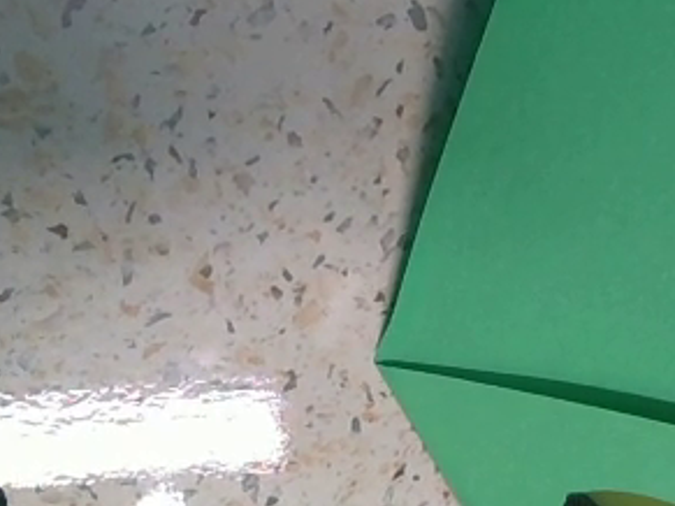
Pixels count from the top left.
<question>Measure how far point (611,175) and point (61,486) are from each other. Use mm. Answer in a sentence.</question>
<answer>They're about 99 millimetres apart.</answer>
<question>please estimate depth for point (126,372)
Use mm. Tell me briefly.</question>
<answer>Around 131 millimetres.</answer>
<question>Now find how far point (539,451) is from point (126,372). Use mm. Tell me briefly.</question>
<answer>Looks like 81 millimetres.</answer>
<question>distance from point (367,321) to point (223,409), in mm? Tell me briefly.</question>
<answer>About 28 millimetres.</answer>
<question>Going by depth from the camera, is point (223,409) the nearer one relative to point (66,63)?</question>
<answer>no</answer>
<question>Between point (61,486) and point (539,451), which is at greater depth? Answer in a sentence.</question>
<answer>Point (539,451) is further away.</answer>
